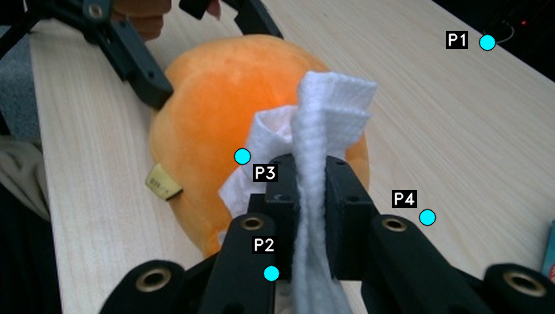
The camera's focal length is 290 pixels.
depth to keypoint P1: 45.0 centimetres
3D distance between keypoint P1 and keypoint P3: 52.2 centimetres
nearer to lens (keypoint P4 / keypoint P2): keypoint P2
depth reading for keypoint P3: 10.5 centimetres
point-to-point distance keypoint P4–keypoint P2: 20.7 centimetres
